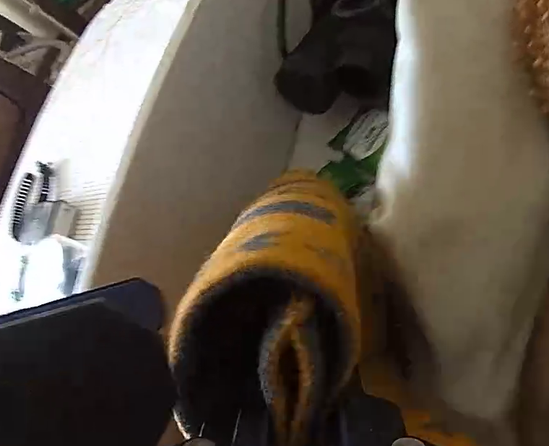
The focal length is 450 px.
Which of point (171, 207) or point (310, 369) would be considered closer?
point (310, 369)

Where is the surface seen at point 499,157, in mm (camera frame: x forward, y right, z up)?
(123, 68, 21)

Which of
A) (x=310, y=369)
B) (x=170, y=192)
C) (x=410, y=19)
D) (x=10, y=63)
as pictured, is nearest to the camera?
(x=310, y=369)

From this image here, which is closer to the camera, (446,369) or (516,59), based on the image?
(446,369)

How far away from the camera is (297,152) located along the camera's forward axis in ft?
0.81

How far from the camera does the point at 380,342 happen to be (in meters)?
0.12

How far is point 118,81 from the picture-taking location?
1.507 ft

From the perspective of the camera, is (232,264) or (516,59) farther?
(516,59)

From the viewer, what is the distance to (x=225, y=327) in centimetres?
9.6

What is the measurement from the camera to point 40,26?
1.35 metres

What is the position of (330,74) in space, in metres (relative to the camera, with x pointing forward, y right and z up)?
(0.195, 0.025, 0.068)

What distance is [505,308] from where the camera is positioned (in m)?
0.11

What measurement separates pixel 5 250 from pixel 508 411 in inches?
22.35

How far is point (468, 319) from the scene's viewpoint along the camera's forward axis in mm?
111

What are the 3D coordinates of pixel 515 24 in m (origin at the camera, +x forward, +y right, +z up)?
(0.146, 0.094, 0.081)

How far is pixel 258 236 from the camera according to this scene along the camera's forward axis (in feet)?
0.34

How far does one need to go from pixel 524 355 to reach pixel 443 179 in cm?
5.7

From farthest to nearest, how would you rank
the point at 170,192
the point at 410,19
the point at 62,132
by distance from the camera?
the point at 62,132, the point at 170,192, the point at 410,19

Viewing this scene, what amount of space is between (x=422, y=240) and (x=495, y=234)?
0.03m

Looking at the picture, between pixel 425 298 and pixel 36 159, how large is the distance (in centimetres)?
56.4

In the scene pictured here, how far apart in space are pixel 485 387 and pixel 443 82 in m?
0.09

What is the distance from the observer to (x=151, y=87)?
0.581 ft
